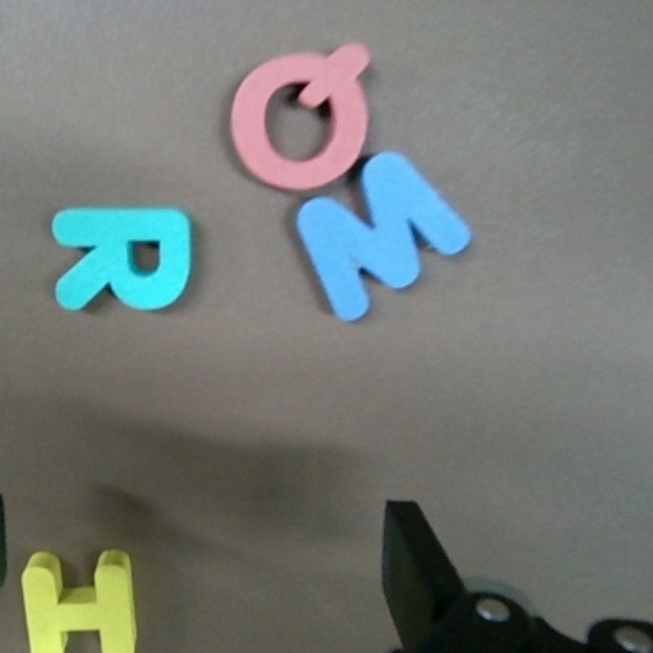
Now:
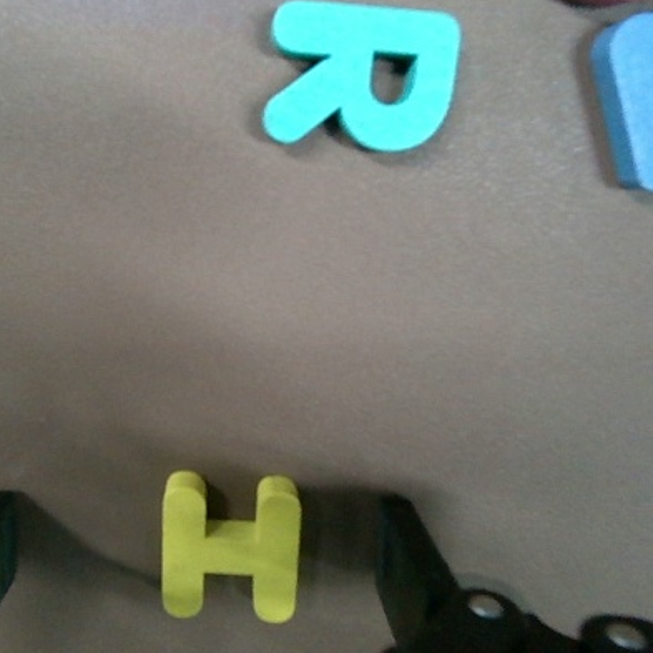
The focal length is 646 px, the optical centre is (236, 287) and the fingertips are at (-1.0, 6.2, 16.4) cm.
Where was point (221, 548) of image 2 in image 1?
[72, 610]
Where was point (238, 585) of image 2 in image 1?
[89, 638]
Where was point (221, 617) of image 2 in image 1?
out of view
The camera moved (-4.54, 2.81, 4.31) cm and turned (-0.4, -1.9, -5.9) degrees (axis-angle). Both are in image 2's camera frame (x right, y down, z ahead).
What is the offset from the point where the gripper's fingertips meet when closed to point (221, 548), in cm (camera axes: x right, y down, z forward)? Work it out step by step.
Same point in image 1: (72, 610)
Lens distortion: small
With the camera's turn undone = (72, 610) rotated by (0.4, 1.9, 5.9) degrees = (63, 584)
Parallax in x = 63 - 221 = -158 px
Pixels from centre = 63 - 236 = -173 px
Depth = (focal length * move right - pixels from centre * move ahead) / parallax = (646 * (-4.54) - (-173) * 4.31) / (-158) = (-2932.84 - (-745.63)) / (-158) = -2187.21 / (-158) = 13.8 cm
Right of the camera = (x - centre x) * depth / focal length = (221 - 236) * 13.8 / 646 = -0.3 cm
Down from the camera = (y - centre y) * depth / focal length = (548 - 287) * 13.8 / 646 = 5.6 cm
From the fingertips = (right, down, depth) - fingertips = (-0.3, 5.6, 13.8) - (-1.0, 6.2, 16.4) = (0.7, -0.6, -2.6) cm
Between the fingers? maybe
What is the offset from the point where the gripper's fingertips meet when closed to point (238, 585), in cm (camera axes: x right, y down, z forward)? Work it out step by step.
Same point in image 1: (89, 638)
Lens distortion: small
With the camera's turn undone = (89, 638) rotated by (0.4, 1.9, 5.9) degrees = (77, 614)
Parallax in x = 77 - 238 = -161 px
Pixels from centre = 77 - 236 = -159 px
Depth = (focal length * move right - pixels from centre * move ahead) / parallax = (646 * (-4.54) - (-159) * 4.31) / (-161) = (-2932.84 - (-685.29)) / (-161) = -2247.55 / (-161) = 14.0 cm
Right of the camera = (x - centre x) * depth / focal length = (238 - 236) * 14.0 / 646 = 0.0 cm
Down from the camera = (y - centre y) * depth / focal length = (585 - 287) * 14.0 / 646 = 6.5 cm
From the fingertips = (right, down, depth) - fingertips = (0.0, 6.5, 14.0) - (-1.0, 6.2, 16.4) = (1.0, 0.3, -2.4) cm
Between the fingers? maybe
